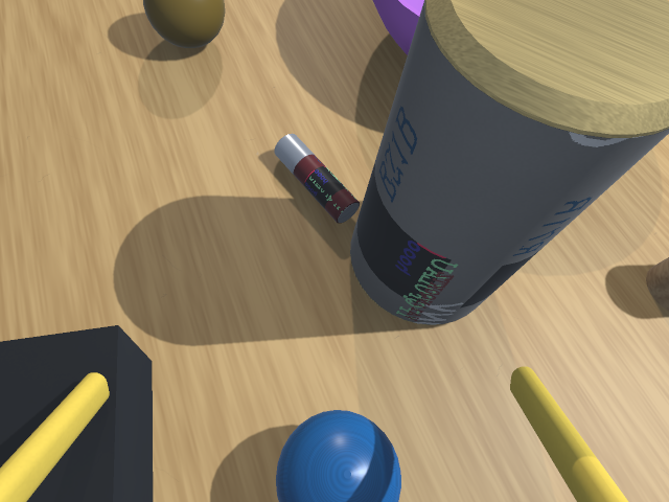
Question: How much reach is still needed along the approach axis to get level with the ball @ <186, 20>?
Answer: 5.9 inches

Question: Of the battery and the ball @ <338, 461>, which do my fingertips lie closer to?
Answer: the ball

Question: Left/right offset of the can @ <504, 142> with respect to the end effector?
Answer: right by 1.7 inches

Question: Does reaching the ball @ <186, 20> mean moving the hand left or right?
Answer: left

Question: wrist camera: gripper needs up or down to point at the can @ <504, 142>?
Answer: up

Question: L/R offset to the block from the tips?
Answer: left by 2.1 inches

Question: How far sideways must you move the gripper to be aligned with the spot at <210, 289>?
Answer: left by 1.8 inches

